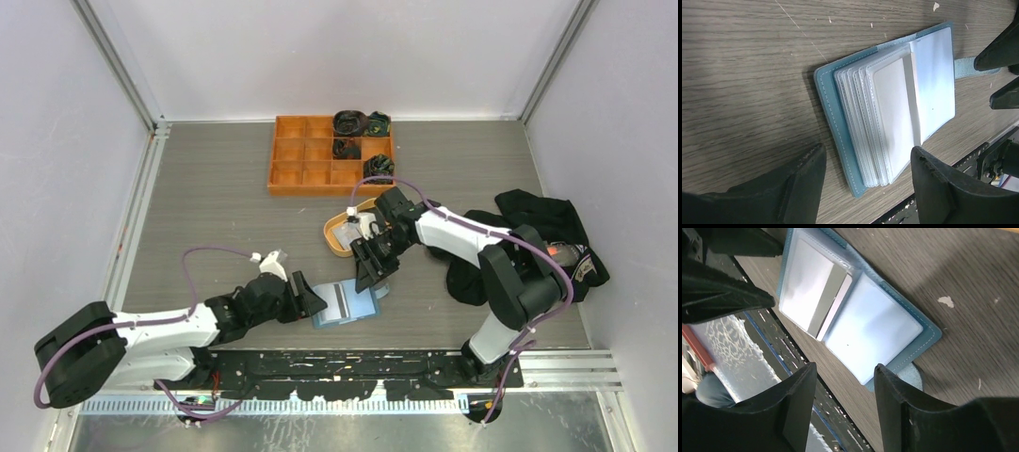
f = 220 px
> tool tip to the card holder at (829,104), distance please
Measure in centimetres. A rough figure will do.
Around 4cm.
